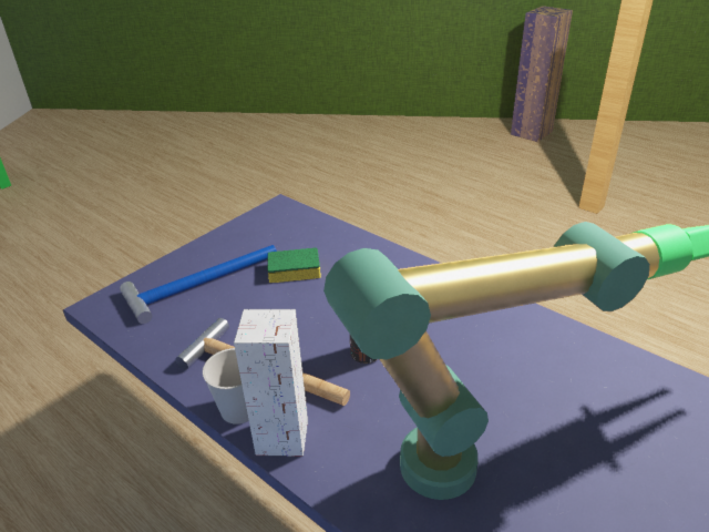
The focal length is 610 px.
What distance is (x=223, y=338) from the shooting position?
1.08 metres

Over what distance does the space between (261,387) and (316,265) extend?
0.44 m

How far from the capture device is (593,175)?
2.61m

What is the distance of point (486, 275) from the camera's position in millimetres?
658

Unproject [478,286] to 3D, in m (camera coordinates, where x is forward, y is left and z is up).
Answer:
(0.650, -0.131, -0.022)

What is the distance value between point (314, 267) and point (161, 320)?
30.1cm

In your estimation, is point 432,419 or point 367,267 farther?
point 432,419

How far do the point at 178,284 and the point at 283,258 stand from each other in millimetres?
205

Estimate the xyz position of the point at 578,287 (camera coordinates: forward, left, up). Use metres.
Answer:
(0.720, -0.263, -0.025)

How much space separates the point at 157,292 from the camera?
1159mm

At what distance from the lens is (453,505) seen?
2.629ft

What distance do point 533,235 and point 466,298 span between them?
2.03 meters

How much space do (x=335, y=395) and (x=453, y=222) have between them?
1.83 meters

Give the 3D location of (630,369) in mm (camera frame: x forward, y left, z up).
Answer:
(989, -445, -167)

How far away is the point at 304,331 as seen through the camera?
1088 mm

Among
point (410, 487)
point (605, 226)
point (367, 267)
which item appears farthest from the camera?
point (605, 226)

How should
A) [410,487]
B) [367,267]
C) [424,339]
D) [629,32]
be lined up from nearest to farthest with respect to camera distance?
[367,267] < [424,339] < [410,487] < [629,32]

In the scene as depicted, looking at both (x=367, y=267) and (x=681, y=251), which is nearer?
(x=367, y=267)

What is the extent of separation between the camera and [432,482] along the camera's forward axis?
79.2 centimetres

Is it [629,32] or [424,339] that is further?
[629,32]

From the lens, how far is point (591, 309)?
2.17 m

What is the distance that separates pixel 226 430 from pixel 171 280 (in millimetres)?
416

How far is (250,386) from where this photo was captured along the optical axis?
0.79 m
